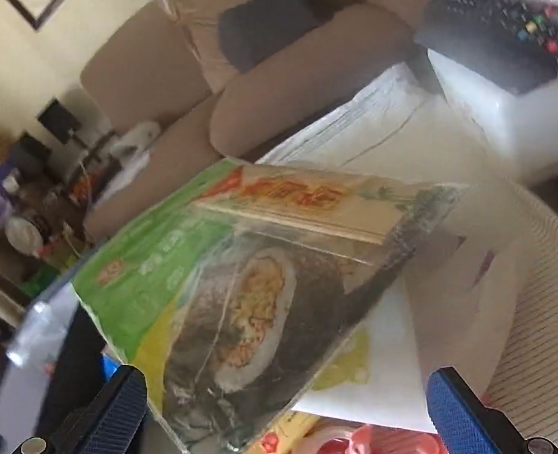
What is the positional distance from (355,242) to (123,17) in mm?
1805

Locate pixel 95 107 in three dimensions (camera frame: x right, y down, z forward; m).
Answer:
(-0.944, -0.633, 1.723)

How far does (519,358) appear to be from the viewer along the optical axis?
0.18m

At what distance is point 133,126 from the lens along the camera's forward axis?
1600mm

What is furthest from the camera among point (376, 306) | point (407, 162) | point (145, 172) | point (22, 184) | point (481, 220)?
point (22, 184)

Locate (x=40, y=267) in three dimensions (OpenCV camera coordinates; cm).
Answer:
(-126.1, 18.6, 169.9)

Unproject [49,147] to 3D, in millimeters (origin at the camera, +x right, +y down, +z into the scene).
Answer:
(-1258, -459, 1767)

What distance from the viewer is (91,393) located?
32.4cm

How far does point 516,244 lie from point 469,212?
5.3 centimetres

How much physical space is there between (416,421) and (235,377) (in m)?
0.09

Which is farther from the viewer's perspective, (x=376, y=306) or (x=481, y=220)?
(x=481, y=220)

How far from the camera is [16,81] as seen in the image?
5.240 ft

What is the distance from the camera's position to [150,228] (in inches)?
13.55

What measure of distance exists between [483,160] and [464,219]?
0.205 feet

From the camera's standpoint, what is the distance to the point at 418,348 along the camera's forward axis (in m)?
0.18

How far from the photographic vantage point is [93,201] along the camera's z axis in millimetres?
1350

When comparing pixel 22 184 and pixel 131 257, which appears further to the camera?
pixel 22 184

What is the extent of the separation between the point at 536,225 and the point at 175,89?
1.50 meters

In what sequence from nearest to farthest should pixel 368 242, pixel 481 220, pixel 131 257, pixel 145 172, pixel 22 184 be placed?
pixel 368 242 → pixel 481 220 → pixel 131 257 → pixel 145 172 → pixel 22 184

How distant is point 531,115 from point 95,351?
447mm

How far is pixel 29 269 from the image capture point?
69.49 inches

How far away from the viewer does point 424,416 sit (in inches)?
5.79

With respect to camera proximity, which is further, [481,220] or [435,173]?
[435,173]
